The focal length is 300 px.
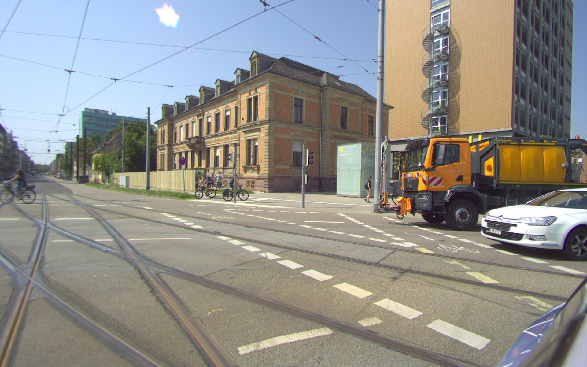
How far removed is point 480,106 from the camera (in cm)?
3949

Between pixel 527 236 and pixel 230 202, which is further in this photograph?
pixel 230 202

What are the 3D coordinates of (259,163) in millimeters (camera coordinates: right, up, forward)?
(-2946, 1580, 29593)

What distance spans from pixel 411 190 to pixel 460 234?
278 centimetres

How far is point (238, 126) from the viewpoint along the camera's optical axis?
32.4m

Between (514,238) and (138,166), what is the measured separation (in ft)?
221

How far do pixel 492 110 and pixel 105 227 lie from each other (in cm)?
4418

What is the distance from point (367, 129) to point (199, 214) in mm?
30276

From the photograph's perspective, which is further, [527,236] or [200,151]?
[200,151]

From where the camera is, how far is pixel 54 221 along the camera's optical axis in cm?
944

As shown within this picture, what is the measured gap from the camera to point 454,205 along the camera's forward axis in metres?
10.0

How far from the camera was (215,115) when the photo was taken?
128 feet

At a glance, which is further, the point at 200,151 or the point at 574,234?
the point at 200,151

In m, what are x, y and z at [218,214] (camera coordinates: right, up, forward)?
(-2.82, -1.31, 12.02)

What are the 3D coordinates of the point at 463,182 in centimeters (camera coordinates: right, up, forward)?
(574, -7, 1004)

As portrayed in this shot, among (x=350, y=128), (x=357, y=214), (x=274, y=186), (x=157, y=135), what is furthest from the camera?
(x=157, y=135)

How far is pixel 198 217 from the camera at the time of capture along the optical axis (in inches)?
436

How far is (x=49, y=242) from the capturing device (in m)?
6.63

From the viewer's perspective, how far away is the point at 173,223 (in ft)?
31.3

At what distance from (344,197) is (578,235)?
16894 mm

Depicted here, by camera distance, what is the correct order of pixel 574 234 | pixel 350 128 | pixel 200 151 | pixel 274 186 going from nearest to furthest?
1. pixel 574 234
2. pixel 274 186
3. pixel 350 128
4. pixel 200 151

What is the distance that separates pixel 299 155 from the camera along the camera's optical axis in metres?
31.6

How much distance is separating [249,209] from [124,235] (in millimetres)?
7704
